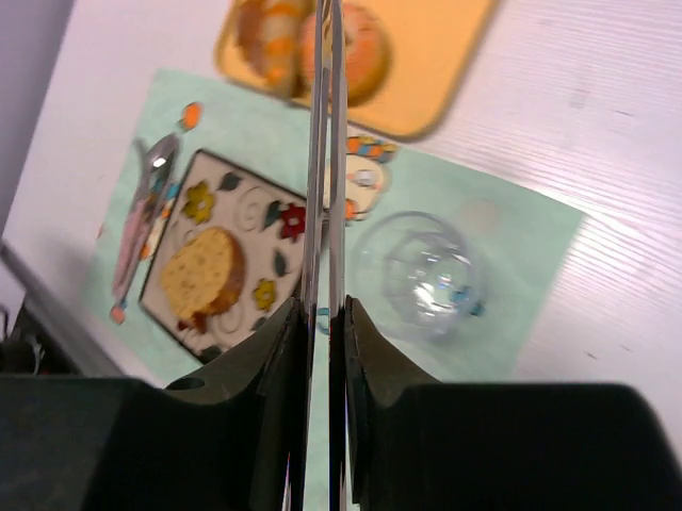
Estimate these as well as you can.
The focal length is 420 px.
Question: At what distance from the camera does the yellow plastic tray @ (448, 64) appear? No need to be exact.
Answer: 14 inches

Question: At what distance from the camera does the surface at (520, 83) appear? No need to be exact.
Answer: 13 inches

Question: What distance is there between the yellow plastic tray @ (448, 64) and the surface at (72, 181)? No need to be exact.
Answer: 24 inches

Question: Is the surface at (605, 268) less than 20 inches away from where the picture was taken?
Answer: Yep

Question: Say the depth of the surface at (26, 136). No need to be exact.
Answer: 30 inches

